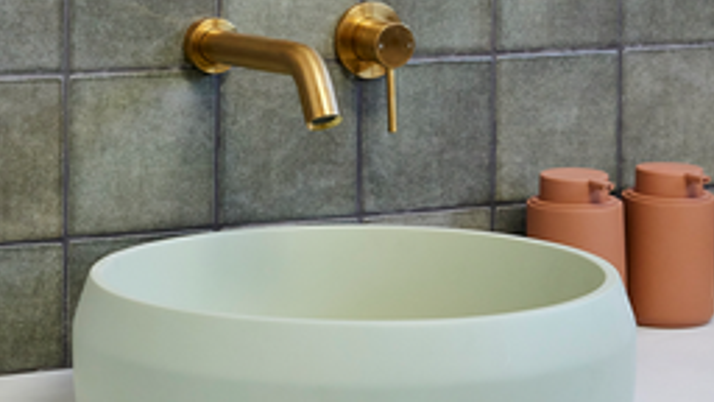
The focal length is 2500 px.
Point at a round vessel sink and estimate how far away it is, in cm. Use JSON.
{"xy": [352, 361], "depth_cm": 168.0}
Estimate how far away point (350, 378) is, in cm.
168.0
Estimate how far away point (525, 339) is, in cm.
170.8
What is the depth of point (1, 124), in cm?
199.3
